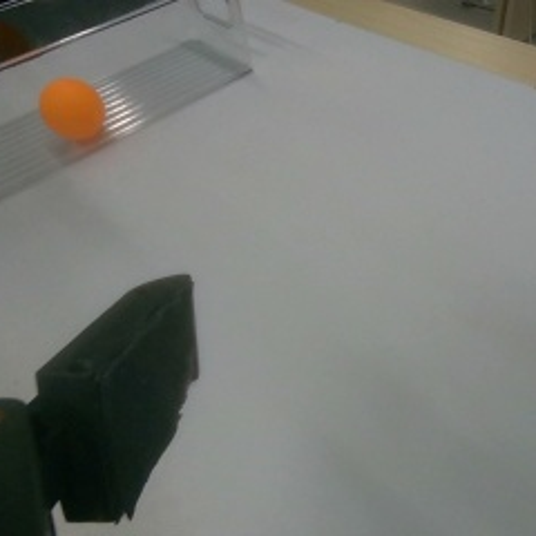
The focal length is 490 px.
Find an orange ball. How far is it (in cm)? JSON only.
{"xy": [70, 99], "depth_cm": 31.9}
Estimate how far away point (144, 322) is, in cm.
7.3
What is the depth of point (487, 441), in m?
0.190
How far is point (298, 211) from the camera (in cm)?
28.3
